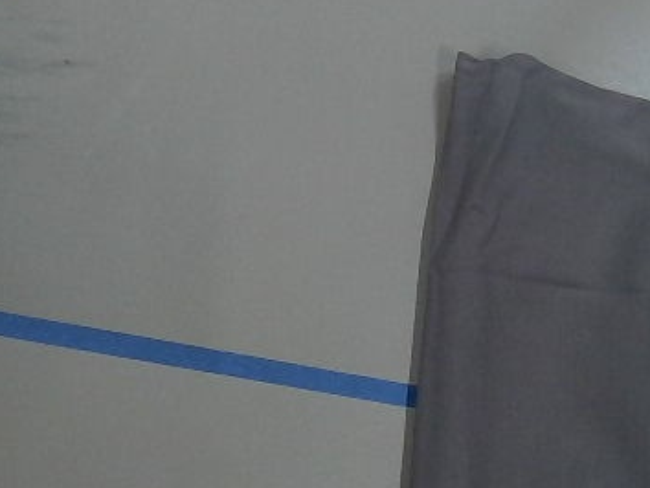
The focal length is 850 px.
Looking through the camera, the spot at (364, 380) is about 366 millimeters away.
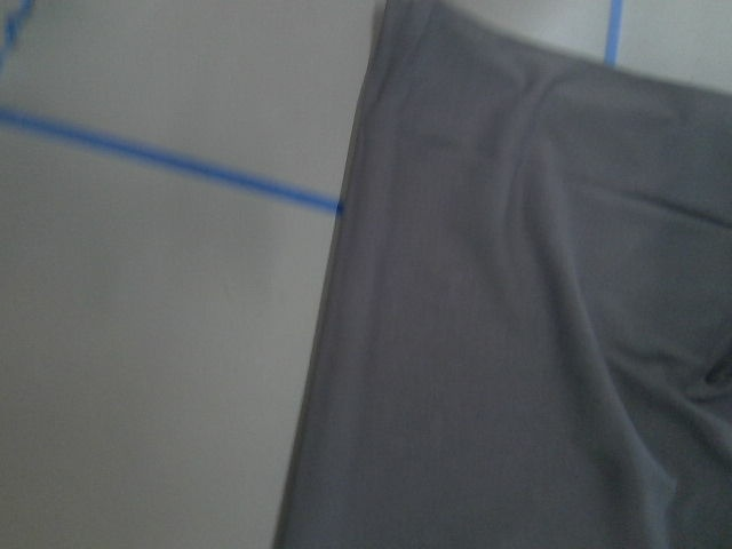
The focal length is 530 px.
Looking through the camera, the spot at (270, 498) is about 308 millimeters away.
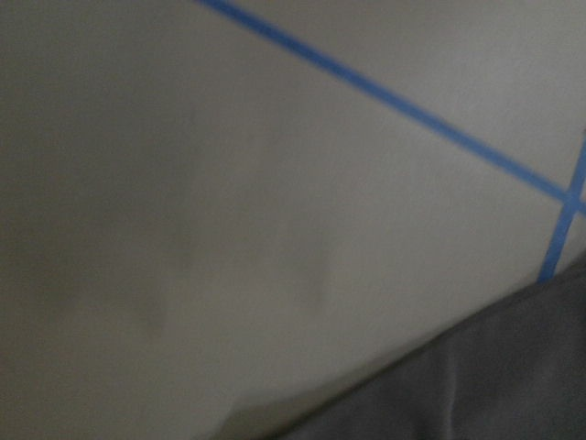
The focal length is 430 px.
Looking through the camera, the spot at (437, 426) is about 236 millimeters away.
